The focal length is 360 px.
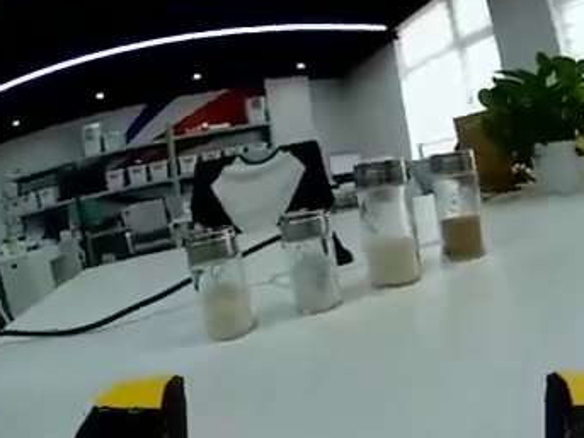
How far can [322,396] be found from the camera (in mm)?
179

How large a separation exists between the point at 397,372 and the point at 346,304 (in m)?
0.131

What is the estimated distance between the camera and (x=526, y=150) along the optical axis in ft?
2.377

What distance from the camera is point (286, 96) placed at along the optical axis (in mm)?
5192

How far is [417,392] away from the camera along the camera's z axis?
160 millimetres

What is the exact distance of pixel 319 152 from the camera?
3.749ft

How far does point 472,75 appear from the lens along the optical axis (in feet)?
9.453

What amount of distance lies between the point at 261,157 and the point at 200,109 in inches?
171.09

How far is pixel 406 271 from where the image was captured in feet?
1.069

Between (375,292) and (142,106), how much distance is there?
5488 millimetres

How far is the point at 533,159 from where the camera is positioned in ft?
2.364

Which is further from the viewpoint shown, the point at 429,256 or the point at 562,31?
the point at 562,31

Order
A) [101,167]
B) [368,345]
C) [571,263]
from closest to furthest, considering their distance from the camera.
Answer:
[368,345] < [571,263] < [101,167]

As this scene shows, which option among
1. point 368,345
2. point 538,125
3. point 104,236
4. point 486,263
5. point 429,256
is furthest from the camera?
point 104,236

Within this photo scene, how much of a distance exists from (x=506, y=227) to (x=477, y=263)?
0.182 m

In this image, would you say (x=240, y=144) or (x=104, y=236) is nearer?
(x=104, y=236)

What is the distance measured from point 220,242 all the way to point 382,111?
477.4 centimetres

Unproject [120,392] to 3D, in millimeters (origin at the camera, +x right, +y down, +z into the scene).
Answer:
(-55, 51, 90)

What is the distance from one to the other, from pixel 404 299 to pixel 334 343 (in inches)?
3.54

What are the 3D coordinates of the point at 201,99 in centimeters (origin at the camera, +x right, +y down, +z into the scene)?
(-142.1, -176.7, 510.1)

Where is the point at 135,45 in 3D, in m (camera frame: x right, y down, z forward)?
(-1.709, -1.745, 3.147)

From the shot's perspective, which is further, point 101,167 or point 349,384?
point 101,167

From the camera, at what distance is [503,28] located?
7.550 feet
